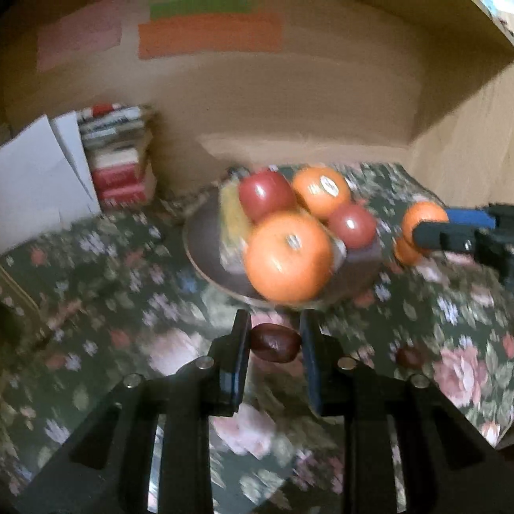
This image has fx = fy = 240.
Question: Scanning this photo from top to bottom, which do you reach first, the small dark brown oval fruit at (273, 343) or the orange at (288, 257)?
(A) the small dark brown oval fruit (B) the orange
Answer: B

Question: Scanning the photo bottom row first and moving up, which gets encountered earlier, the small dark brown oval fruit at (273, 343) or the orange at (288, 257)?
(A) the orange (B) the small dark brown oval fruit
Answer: B

